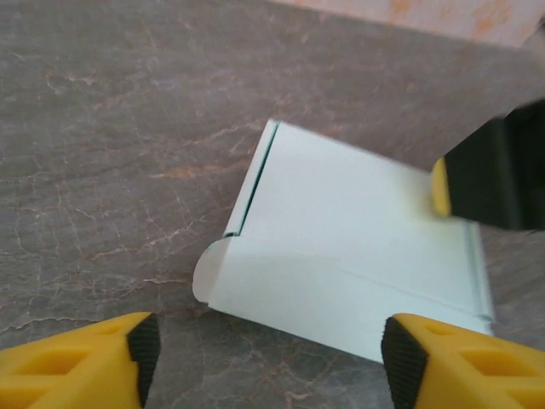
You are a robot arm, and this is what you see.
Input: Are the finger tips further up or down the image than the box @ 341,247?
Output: down
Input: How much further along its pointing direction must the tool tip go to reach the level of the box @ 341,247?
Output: 3.7 in
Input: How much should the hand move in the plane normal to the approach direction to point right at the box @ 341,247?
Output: 1.5 in right, 1.3 in down
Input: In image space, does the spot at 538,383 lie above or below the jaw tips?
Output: below
